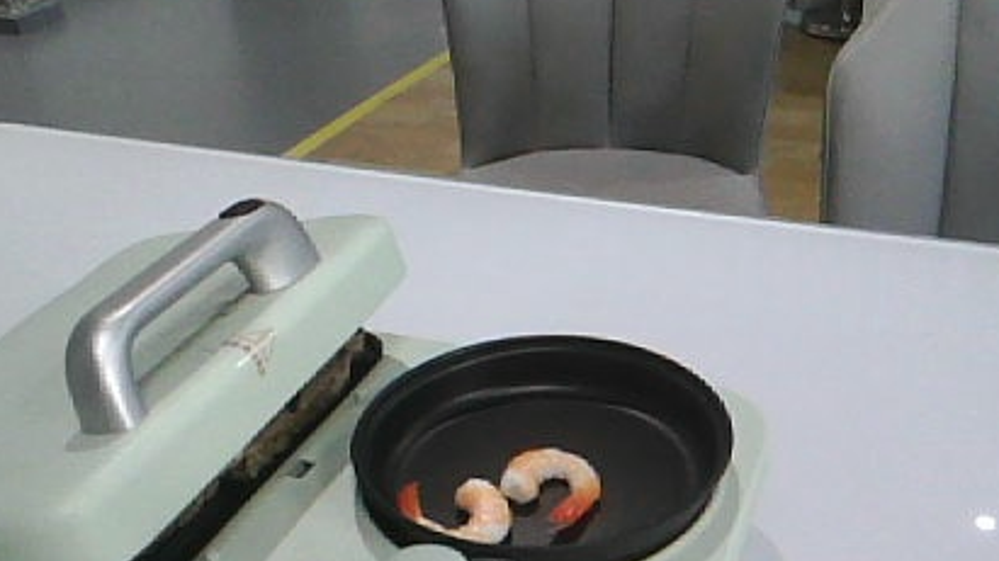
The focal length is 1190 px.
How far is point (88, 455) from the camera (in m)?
0.413
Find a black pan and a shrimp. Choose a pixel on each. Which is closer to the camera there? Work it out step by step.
Black pan: at (604, 401), depth ≈ 57.0 cm
Shrimp: at (535, 465), depth ≈ 51.4 cm
Depths: 51.4 < 57.0
Closer to the camera: shrimp
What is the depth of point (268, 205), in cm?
50.2
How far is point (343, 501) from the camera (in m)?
0.504
